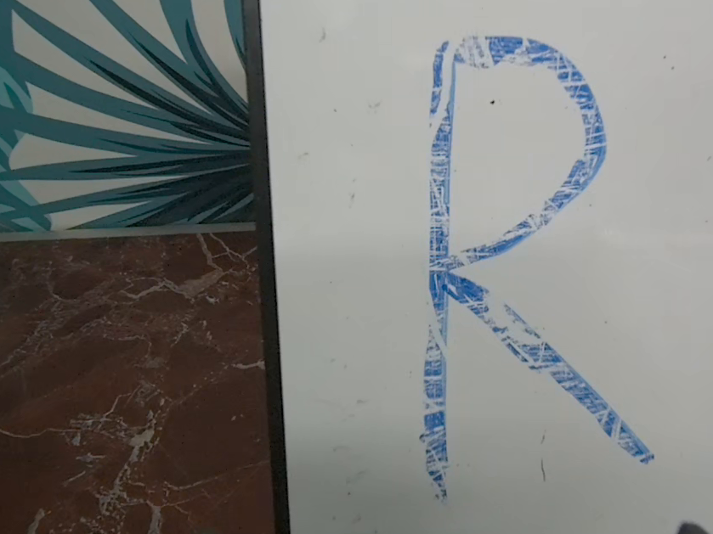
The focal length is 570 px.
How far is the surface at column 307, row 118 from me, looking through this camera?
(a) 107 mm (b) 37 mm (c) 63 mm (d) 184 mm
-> (d) 184 mm
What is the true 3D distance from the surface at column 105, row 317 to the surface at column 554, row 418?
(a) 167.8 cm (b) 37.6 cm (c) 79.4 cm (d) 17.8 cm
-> (b) 37.6 cm
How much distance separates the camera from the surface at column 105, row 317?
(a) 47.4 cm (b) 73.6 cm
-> (a) 47.4 cm
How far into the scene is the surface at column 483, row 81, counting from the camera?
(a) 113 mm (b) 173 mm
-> (b) 173 mm
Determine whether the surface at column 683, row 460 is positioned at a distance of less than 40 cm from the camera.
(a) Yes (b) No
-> (a) Yes
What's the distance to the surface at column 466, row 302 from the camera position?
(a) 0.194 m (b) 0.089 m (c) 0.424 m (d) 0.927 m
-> (a) 0.194 m
